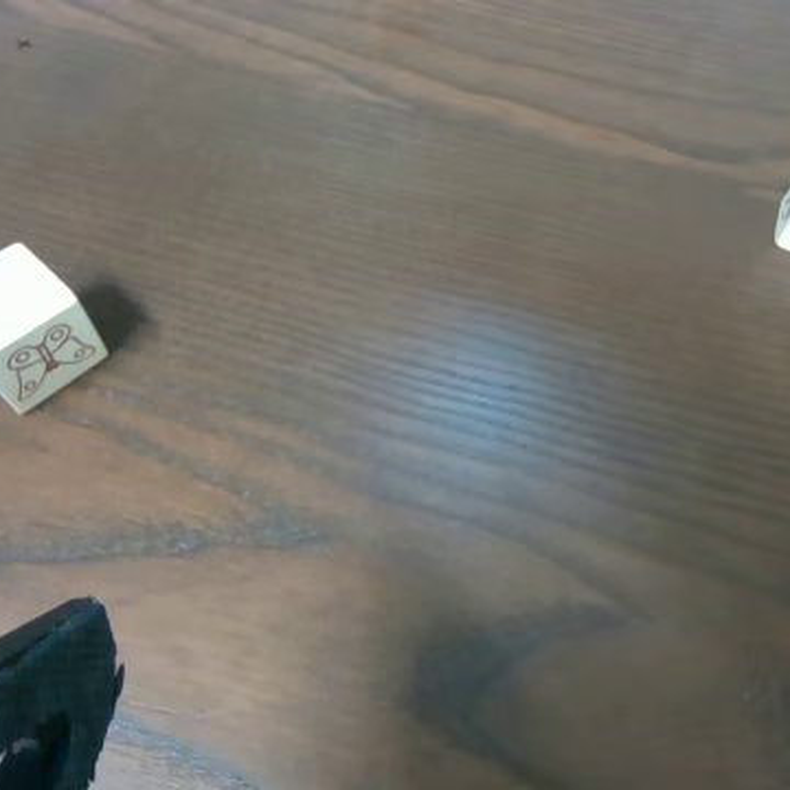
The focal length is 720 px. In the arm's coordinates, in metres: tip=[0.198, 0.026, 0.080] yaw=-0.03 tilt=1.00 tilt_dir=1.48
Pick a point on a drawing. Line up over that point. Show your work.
Drawing: at (34, 360)
Spot straight below the gripper: (417, 740)
Gap right in the image: about -0.111 m
Gap up in the image: about 0.091 m
Image right, in the arm's axes = (cos(yaw), sin(yaw)) = (cos(-0.03), sin(-0.03)) = (1.000, -0.030)
Image up, in the arm's axes = (-sin(yaw), cos(yaw)) = (0.030, 1.000)
Move = gap right * image right + gap up * image up = -0.111 * (1.000, -0.030) + 0.091 * (0.030, 1.000) = (-0.108, 0.094) m
Target = tip + move = (0.198, 0.026) + (-0.108, 0.094) = (0.090, 0.120) m
Length of the move = sqrt((-0.108)^2 + 0.094^2) = 0.143 m
Already lined up (within 0.02 m)? 0.143 >= 0.02, so no
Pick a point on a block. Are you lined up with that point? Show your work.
Block: at (9, 314)
Spot straight below the gripper: (417, 740)
Gap right in the image: about -0.115 m
Gap up in the image: about 0.098 m
Image right, in the arm's axes = (cos(yaw), sin(yaw)) = (cos(-0.03), sin(-0.03)) = (1.000, -0.030)
Image up, in the arm's axes = (-sin(yaw), cos(yaw)) = (0.030, 1.000)
Move = gap right * image right + gap up * image up = -0.115 * (1.000, -0.030) + 0.098 * (0.030, 1.000) = (-0.112, 0.101) m
Target = tip + move = (0.198, 0.026) + (-0.112, 0.101) = (0.086, 0.127) m
Length of the move = sqrt((-0.112)^2 + 0.101^2) = 0.151 m
Lined up (within 0.02 m)? 0.151 >= 0.02, so no
